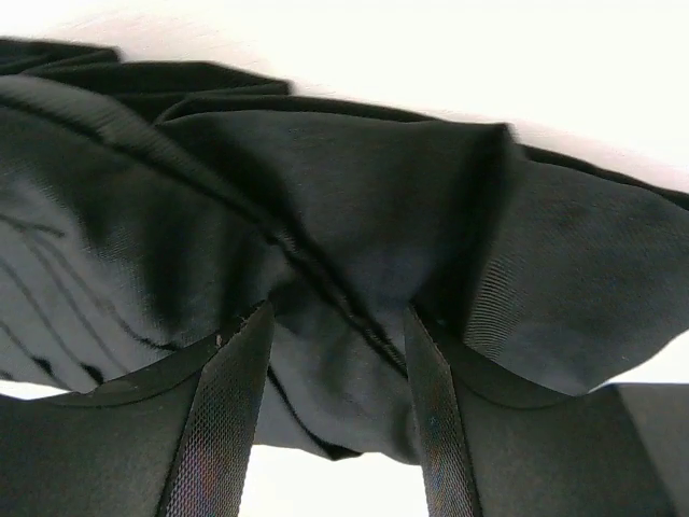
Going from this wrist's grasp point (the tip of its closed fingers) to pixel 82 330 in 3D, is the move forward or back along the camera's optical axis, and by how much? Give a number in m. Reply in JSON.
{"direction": "forward", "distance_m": 0.038}

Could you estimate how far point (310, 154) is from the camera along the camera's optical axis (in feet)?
0.38

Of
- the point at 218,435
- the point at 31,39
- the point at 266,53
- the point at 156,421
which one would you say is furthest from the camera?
the point at 31,39

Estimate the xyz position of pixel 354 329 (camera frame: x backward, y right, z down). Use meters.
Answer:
(-0.148, 0.000, 0.026)

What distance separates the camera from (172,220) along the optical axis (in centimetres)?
12.7

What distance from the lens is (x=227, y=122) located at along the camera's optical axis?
113 mm

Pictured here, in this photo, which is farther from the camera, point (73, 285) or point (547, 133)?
point (73, 285)

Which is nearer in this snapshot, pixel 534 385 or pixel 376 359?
pixel 534 385

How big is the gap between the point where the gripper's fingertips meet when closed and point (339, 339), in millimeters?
11

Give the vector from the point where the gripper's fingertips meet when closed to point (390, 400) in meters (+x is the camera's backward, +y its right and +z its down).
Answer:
(-0.013, 0.020, 0.036)

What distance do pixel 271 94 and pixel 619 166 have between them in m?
0.09

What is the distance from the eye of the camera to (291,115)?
0.11 meters

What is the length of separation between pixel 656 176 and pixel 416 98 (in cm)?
5.9

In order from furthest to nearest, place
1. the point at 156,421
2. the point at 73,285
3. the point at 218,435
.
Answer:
the point at 73,285 > the point at 218,435 > the point at 156,421

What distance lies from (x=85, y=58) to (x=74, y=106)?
2.2 cm

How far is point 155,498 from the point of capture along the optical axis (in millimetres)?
67

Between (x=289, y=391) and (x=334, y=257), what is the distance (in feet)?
0.22

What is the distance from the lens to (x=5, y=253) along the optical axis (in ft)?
0.56

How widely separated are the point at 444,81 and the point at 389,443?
0.458 feet

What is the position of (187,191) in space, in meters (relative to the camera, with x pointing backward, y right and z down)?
(-0.123, -0.048, -0.019)

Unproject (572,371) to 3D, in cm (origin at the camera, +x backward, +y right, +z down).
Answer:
(-14.0, 7.3, 3.9)

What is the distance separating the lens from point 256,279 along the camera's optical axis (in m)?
0.14

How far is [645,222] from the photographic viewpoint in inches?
4.03

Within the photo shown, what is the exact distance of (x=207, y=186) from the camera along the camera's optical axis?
122 mm

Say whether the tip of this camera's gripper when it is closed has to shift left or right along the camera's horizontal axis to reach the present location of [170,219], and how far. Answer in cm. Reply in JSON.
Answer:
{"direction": "left", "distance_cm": 4.9}

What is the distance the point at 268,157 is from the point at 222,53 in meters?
0.03

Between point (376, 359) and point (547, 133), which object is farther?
point (376, 359)
